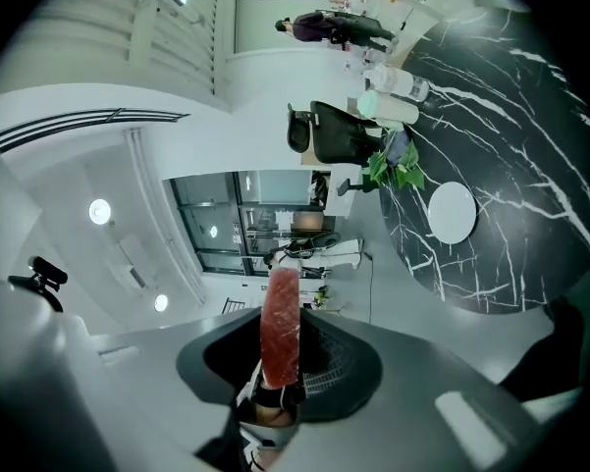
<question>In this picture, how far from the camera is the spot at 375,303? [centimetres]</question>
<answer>182.4 cm</answer>
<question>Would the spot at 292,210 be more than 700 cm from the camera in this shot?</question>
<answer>no</answer>
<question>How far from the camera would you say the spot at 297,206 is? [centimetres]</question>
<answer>368.5 cm</answer>
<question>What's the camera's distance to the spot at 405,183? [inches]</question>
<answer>18.7 in</answer>
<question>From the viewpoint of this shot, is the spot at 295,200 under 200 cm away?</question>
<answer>no</answer>
